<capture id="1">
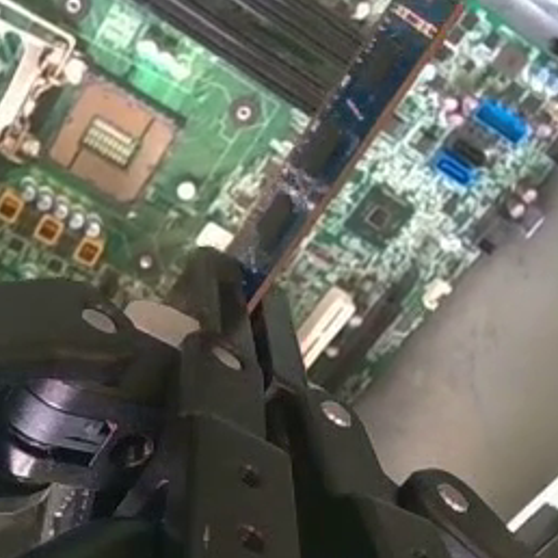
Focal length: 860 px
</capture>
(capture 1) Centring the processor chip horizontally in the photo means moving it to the right.
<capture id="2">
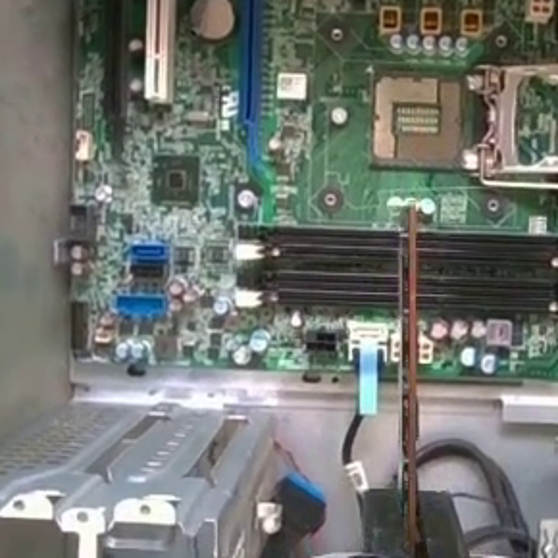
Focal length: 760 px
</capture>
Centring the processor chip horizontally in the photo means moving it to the left.
